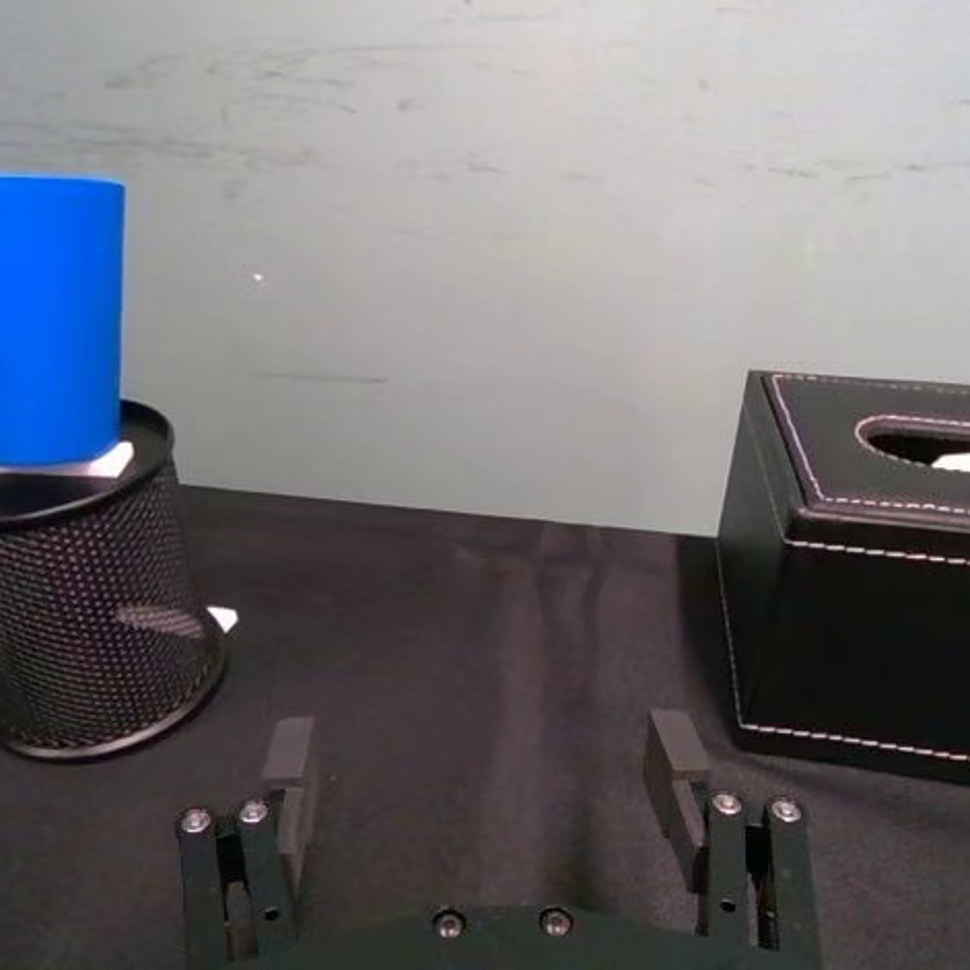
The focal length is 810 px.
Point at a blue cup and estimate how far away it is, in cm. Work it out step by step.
Pixel: (17, 254)
Endpoints: (5, 174), (5, 464)
Apparent size = 464 - 174 = 290 px
True size ~ 8.2 cm
Distance from the camera = focal length * true size / apparent size = 810 * 8.2 / 290 = 22.9 cm
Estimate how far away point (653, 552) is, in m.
0.382
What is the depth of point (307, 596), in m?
0.357
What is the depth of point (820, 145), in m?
0.576
